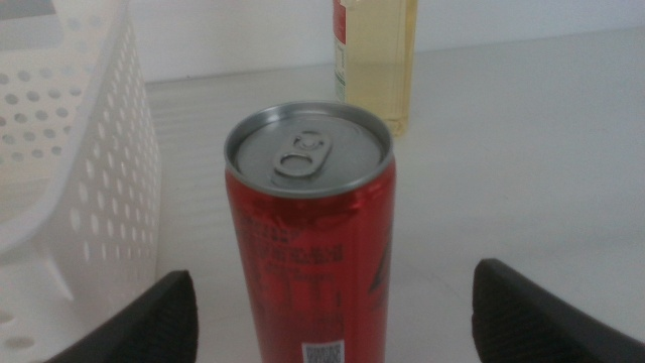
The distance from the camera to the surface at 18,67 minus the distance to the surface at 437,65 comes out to -23 cm.
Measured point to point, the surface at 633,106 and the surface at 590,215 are 20 cm apart.
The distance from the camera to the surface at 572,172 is 35 cm.
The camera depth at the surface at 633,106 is 44 cm.
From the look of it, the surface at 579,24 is 56 cm from the camera.
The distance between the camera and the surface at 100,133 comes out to 20 cm.
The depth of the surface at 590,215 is 31 cm.
